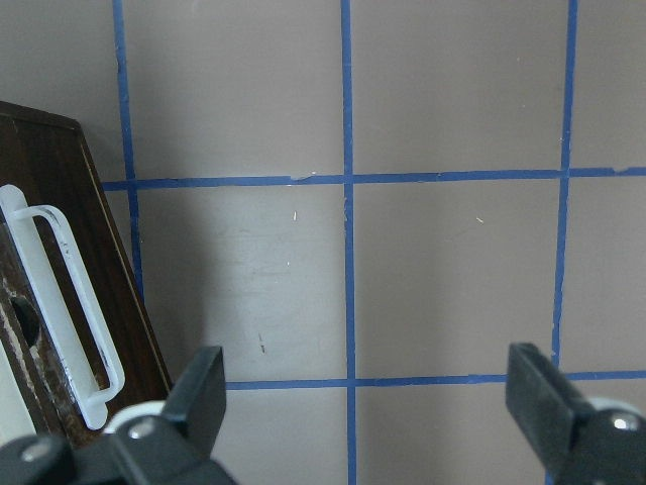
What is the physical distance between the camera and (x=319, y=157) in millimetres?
507

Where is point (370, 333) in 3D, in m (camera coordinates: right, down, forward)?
(0.045, 0.106, 0.537)

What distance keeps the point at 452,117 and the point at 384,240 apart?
15.0cm

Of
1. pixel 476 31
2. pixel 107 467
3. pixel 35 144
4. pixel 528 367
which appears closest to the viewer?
pixel 107 467

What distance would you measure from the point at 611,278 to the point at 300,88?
1.320 ft

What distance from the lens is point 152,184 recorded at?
20.05 inches

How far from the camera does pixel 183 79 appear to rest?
49.3 centimetres

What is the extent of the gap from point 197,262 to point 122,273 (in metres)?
0.077

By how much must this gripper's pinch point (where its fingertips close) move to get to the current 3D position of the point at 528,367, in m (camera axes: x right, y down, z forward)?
(0.043, -0.004, -0.029)

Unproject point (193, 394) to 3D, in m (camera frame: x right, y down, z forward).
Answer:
(-0.034, 0.038, 0.116)

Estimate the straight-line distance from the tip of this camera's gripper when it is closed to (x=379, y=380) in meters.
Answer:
0.407

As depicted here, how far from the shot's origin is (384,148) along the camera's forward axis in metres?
0.506

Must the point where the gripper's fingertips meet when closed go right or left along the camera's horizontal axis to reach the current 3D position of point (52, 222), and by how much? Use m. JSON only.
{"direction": "left", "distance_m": 0.220}

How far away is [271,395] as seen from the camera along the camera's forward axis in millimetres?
546

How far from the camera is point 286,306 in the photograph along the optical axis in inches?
20.91

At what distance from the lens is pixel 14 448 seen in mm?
93

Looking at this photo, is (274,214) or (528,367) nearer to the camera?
(528,367)

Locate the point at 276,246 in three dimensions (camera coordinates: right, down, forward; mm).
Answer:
(-61, 6, 521)

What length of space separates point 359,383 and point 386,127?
28.9 centimetres

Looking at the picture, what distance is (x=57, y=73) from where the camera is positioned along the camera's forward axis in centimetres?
49.1

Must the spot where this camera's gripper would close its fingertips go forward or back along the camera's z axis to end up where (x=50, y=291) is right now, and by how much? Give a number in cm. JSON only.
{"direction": "forward", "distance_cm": 20.3}

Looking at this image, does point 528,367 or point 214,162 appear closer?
point 528,367

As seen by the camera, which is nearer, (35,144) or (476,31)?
(35,144)

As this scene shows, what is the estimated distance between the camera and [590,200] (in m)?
0.516

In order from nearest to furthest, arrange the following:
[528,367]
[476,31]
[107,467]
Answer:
1. [107,467]
2. [528,367]
3. [476,31]

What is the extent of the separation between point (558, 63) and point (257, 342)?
1.452 feet

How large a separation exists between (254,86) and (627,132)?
40.1 cm
